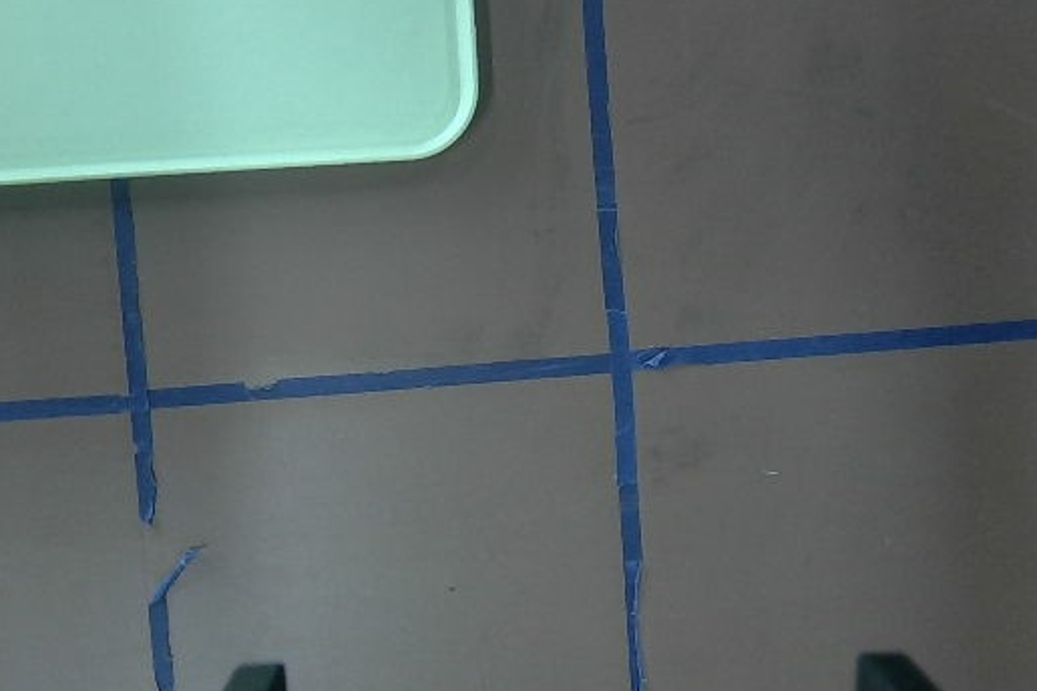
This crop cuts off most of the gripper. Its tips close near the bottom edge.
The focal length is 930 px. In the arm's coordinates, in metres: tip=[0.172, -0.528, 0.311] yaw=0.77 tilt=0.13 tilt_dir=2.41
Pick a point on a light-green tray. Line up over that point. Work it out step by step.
Light-green tray: pixel (65, 19)
Going straight down, the gripper lands at: (532, 471)
Gap right in the image: about -0.226 m
Gap up in the image: about 0.232 m
Image right, in the arm's axes = (cos(yaw), sin(yaw)) = (cos(0.77), sin(0.77)) = (0.718, 0.696)
Image up, in the arm's axes = (-sin(yaw), cos(yaw)) = (-0.696, 0.718)
Move = gap right * image right + gap up * image up = -0.226 * (0.718, 0.696) + 0.232 * (-0.696, 0.718) = (-0.324, 0.009) m
Goal = tip + move = (0.172, -0.528) + (-0.324, 0.009) = (-0.152, -0.519) m
Distance to move = sqrt((-0.324)^2 + 0.009^2) = 0.324 m
Lined up to begin with (within 0.02 m)? 0.324 >= 0.02, so no
